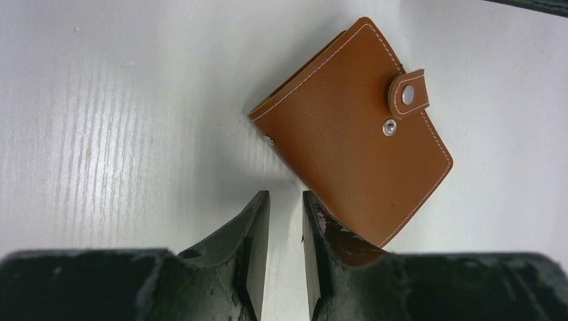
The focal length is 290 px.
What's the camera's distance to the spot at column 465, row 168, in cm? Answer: 20.2
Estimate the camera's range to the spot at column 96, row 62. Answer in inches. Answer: 4.7
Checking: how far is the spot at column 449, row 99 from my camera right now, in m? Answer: 0.188
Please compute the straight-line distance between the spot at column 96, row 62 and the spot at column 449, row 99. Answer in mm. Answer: 198
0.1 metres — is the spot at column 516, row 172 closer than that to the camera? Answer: no
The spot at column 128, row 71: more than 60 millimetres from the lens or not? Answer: yes
